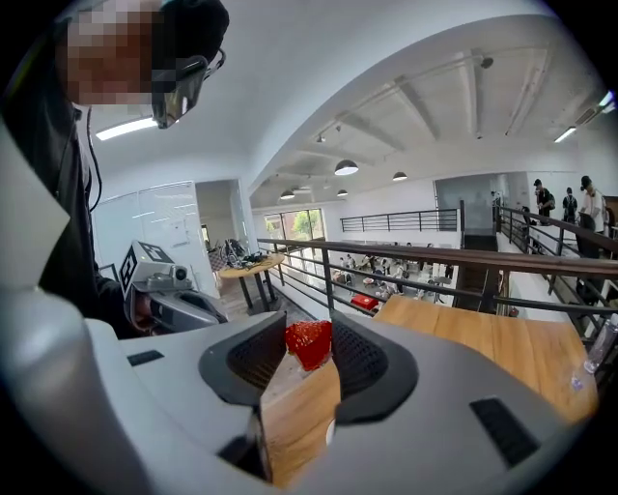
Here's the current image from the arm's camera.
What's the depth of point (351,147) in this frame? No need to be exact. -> 364 cm.
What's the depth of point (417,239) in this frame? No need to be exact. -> 452 cm.
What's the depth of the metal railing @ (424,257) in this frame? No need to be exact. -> 57 cm.
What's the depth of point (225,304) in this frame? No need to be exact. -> 214 cm.
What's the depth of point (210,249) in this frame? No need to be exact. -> 363 cm.
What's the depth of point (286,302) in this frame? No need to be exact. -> 201 cm.
